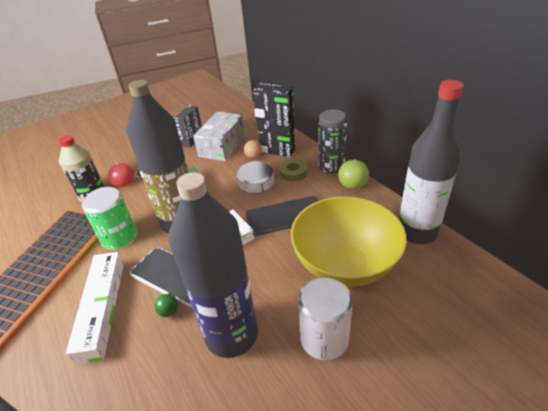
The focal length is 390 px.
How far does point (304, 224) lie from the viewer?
738 millimetres

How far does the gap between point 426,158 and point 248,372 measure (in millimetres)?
431

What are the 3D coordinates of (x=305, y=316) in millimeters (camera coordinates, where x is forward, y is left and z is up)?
(536, -43, -151)

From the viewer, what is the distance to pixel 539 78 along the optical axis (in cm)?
72.3

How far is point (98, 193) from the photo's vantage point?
2.496 ft

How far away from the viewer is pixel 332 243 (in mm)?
759

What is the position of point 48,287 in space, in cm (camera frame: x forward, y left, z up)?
(71.8, 41.5, -15.1)

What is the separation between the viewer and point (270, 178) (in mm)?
892

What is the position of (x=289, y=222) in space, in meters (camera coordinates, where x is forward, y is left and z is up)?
(0.809, -0.033, -0.034)

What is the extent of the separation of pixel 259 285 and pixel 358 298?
0.174 m

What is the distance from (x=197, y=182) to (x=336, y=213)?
396 millimetres

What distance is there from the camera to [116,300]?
2.296 ft

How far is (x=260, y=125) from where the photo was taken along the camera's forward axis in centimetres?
96.9

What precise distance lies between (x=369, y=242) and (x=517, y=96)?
15.97 inches

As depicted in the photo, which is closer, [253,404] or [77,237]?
[253,404]

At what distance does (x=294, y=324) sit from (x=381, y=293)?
16.0 cm

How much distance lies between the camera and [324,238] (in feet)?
2.493

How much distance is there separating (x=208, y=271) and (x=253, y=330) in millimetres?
183

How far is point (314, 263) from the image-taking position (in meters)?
0.718
